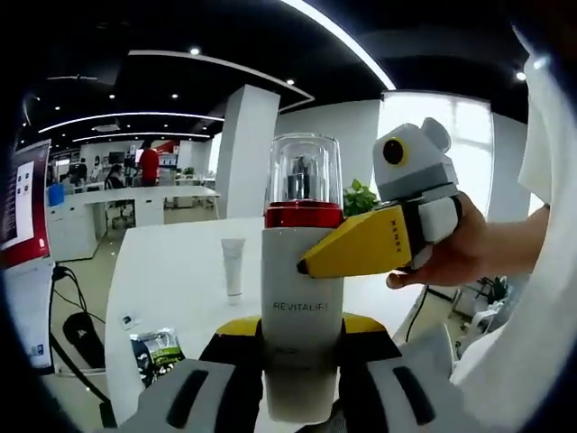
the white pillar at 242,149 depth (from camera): 2628 millimeters
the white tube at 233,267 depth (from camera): 445 millimeters
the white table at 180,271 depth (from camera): 557 millimeters
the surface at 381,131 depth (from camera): 2311 millimeters
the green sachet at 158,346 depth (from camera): 256 millimeters
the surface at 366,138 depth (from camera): 2483 millimeters
